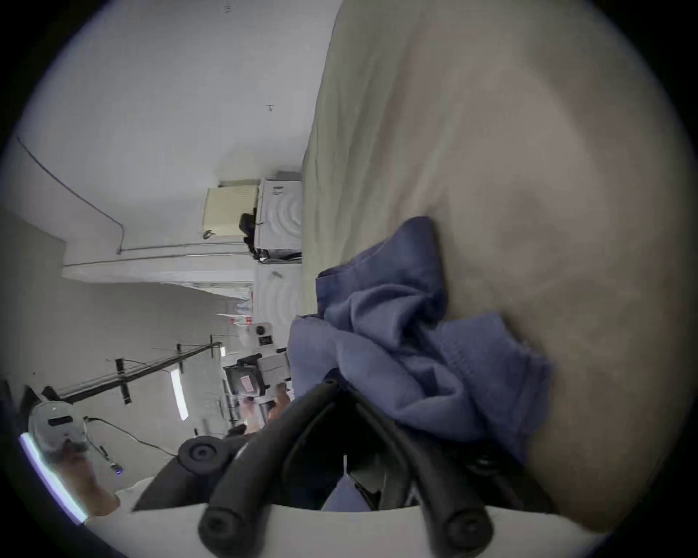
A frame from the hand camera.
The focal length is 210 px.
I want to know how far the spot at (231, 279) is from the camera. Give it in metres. The spot at (231, 279) sits about 2.487 metres away.
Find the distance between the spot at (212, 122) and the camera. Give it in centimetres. Somewhere near 81.7 centimetres.
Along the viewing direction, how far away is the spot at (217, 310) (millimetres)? Somewhere near 5947 millimetres.
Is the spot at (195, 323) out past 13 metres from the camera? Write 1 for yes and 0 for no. 0
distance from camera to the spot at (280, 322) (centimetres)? Around 123.6 centimetres.
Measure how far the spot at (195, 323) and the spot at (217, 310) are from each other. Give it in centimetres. About 89.4 centimetres, straight-line.
